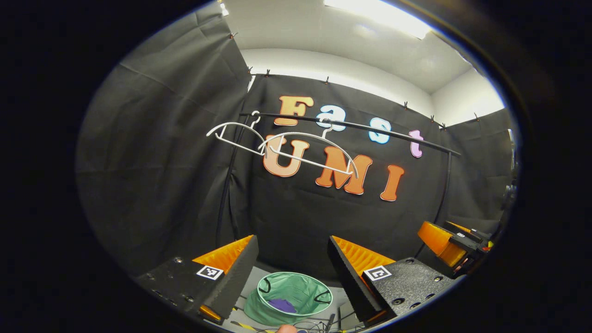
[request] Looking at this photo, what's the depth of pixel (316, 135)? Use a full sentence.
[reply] In this image, the depth of pixel (316, 135) is roughly 99.9 centimeters.
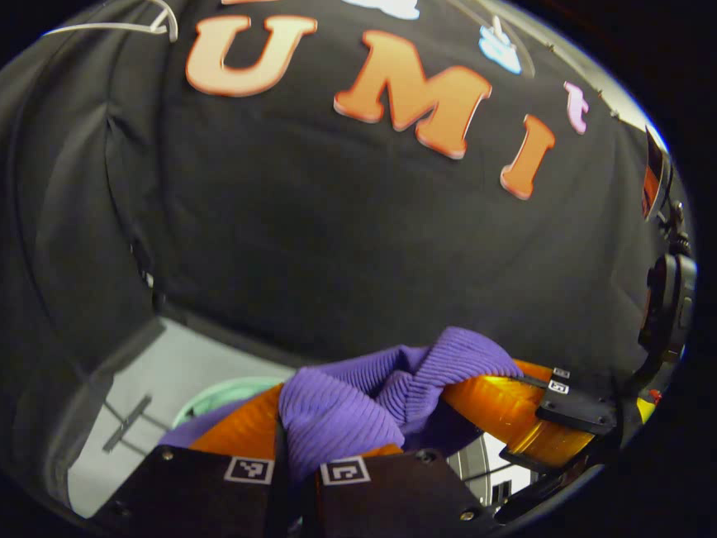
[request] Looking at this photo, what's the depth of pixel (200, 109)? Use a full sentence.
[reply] In this image, the depth of pixel (200, 109) is roughly 45.0 centimeters.
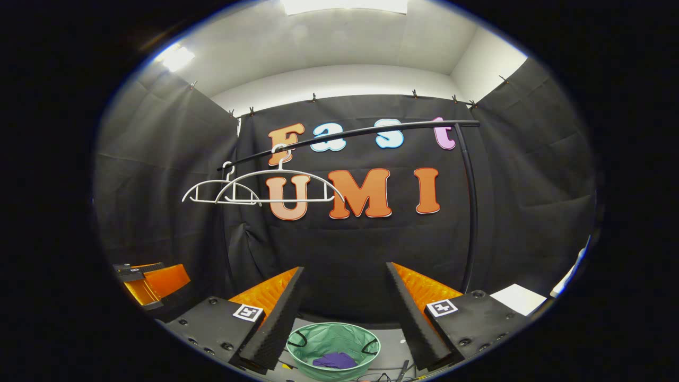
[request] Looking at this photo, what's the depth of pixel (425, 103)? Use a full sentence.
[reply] In this image, the depth of pixel (425, 103) is roughly 100.5 centimeters.
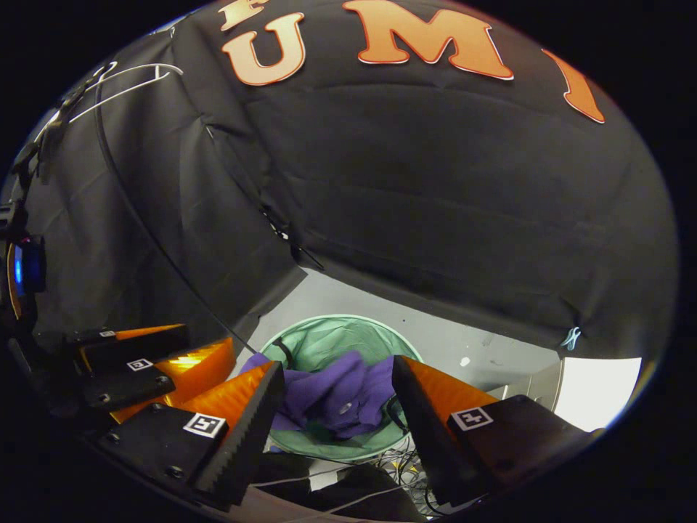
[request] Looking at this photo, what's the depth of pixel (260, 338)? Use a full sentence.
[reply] In this image, the depth of pixel (260, 338) is roughly 98.8 centimeters.
